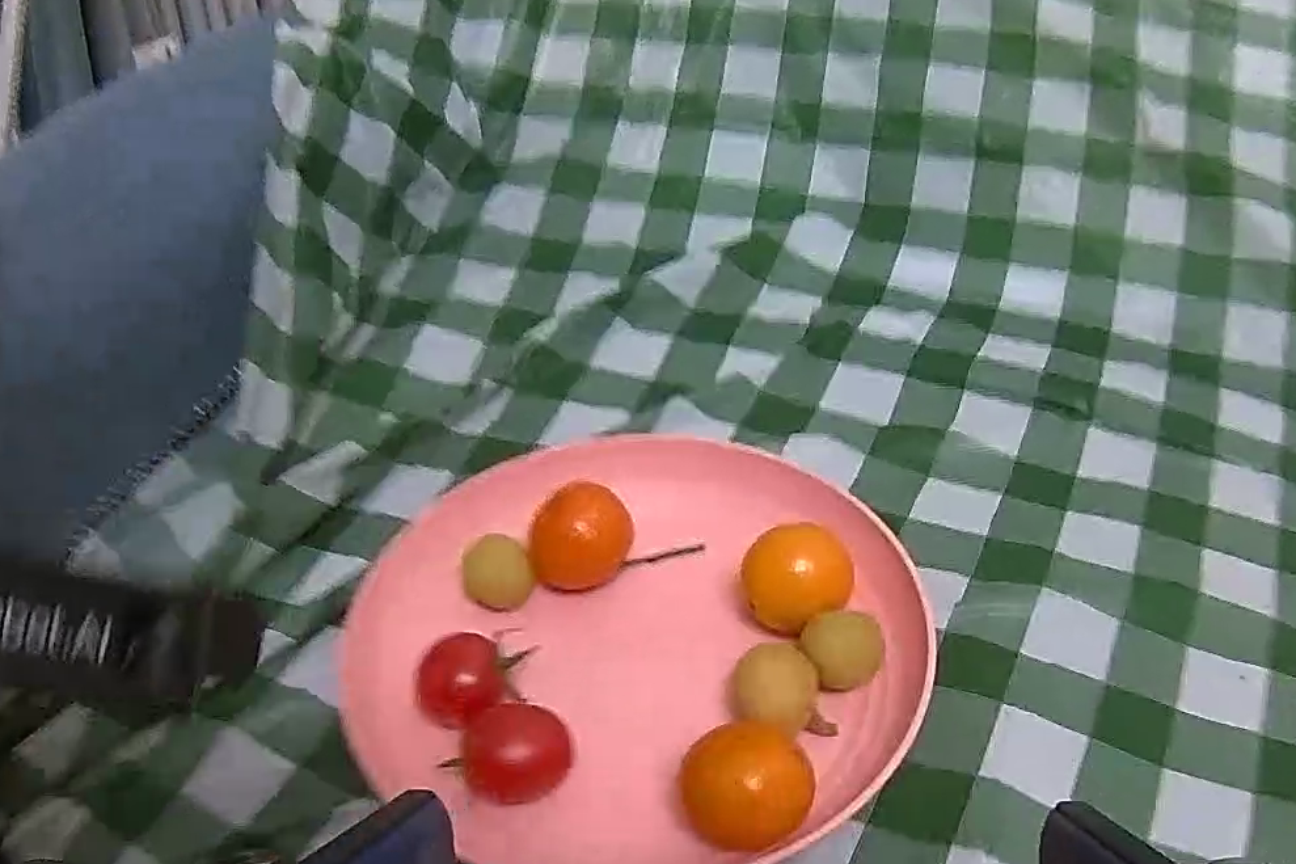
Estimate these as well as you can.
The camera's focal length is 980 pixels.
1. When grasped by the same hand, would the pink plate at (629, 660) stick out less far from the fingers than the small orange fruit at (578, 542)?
No.
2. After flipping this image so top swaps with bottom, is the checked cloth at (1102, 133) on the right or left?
Right.
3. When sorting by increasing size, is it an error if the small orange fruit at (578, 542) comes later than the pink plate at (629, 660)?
Yes.
